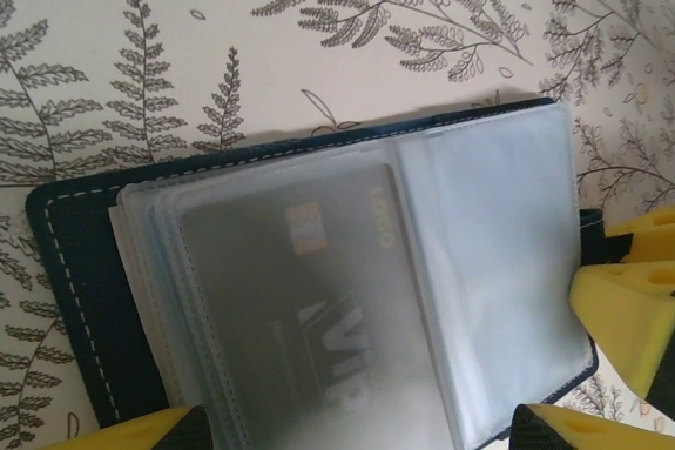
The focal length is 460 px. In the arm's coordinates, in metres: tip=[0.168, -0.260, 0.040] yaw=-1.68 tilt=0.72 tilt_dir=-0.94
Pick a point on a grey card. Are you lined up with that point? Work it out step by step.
Grey card: pixel (323, 329)
Spot straight below the gripper: (321, 405)
Error right in the picture ≈ 0.001 m
Error up in the picture ≈ 0.018 m
Picture right, in the arm's axes = (cos(yaw), sin(yaw)) = (cos(-1.68), sin(-1.68)) = (-0.109, -0.994)
Picture up, in the arm's axes = (-sin(yaw), cos(yaw)) = (0.994, -0.109)
Move = error right · picture right + error up · picture up = 0.001 · (-0.109, -0.994) + 0.018 · (0.994, -0.109) = (0.018, -0.003) m
Target = tip + move = (0.168, -0.260) + (0.018, -0.003) = (0.186, -0.263) m
Distance to move = √(0.018² + (-0.003)²) = 0.018 m
Lined up (within 0.02 m)? 0.018 < 0.02, so yes
